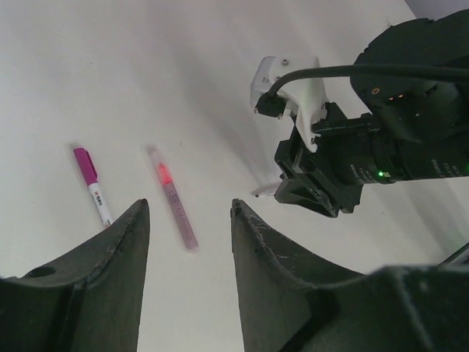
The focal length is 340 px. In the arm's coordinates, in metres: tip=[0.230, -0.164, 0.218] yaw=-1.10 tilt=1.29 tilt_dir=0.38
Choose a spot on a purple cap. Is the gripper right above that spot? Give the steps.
Purple cap: pixel (83, 157)
Spot straight below the gripper: (127, 262)
Offset right in the image ~ -0.054 m
Offset up in the image ~ 0.103 m
Image right, in the arm's axes = (cos(yaw), sin(yaw)) = (cos(-1.10), sin(-1.10)) = (0.454, -0.891)
Image up, in the arm's axes = (-sin(yaw), cos(yaw)) = (0.891, 0.454)
Move = offset right * image right + offset up * image up = -0.054 * (0.454, -0.891) + 0.103 * (0.891, 0.454) = (0.067, 0.095) m
Goal = tip + move = (0.230, -0.164) + (0.067, 0.095) = (0.297, -0.069) m
Length of the move = sqrt(0.067**2 + 0.095**2) = 0.116 m
Lined up (within 0.02 m)? 0.116 >= 0.02, so no
